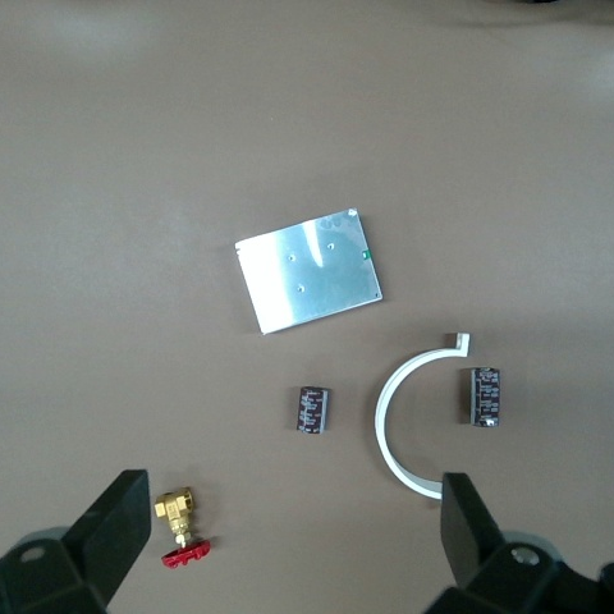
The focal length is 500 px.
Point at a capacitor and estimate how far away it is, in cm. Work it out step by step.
Location: (312, 409)
Opposite edges: (310, 432), (316, 386)
Size in pixels = √((316 − 310)² + (432 − 386)²) = 46 px
Real size ≈ 4.9 cm
Distance from the camera = focal length × real size / size in pixels = 500 × 4.9 / 46 = 53.3 cm
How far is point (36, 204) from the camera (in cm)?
54.0
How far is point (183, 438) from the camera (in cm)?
55.5
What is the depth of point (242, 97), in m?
0.542
